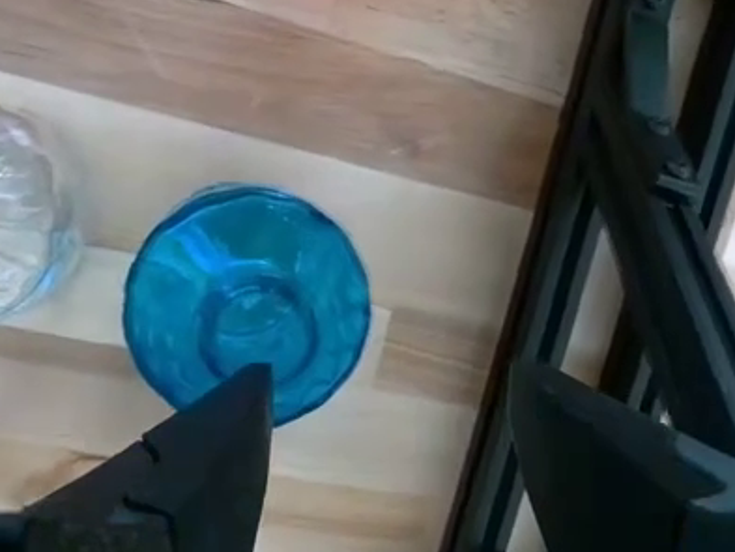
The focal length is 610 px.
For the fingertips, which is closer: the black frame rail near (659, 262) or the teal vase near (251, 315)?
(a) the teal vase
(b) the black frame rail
a
